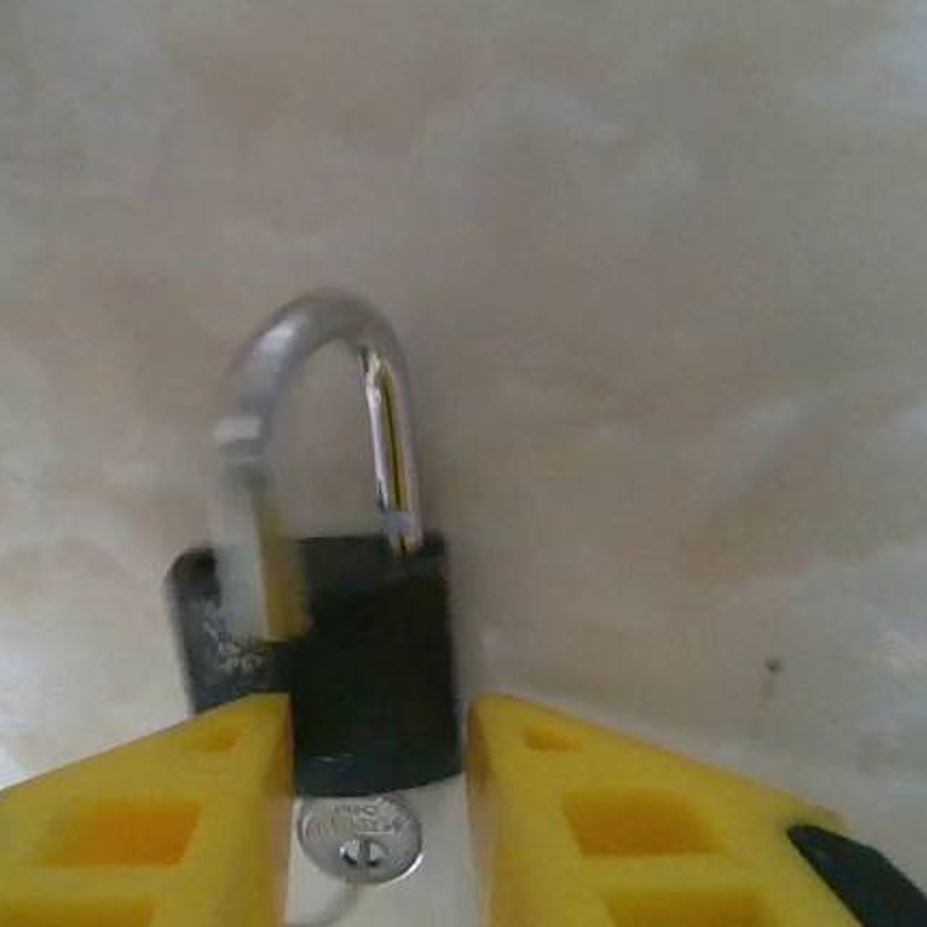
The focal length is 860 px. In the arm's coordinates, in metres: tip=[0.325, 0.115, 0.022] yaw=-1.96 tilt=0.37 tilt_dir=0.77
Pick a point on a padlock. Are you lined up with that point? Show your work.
Padlock: pixel (364, 646)
Going straight down, the gripper lands at: (385, 728)
Offset right in the picture ≈ -0.003 m
Offset up in the picture ≈ 0.010 m
Picture right, in the arm's axes = (cos(yaw), sin(yaw)) = (cos(-1.96), sin(-1.96)) = (-0.379, -0.925)
Picture up, in the arm's axes = (-sin(yaw), cos(yaw)) = (0.925, -0.379)
Move = offset right × picture right + offset up × picture up = -0.003 × (-0.379, -0.925) + 0.010 × (0.925, -0.379) = (0.010, -0.001) m
Target = tip + move = (0.325, 0.115) + (0.010, -0.001) = (0.335, 0.114) m
Distance to move = √(0.010² + (-0.001)²) = 0.010 m
Lined up (within 0.02 m)? 0.010 < 0.02, so yes
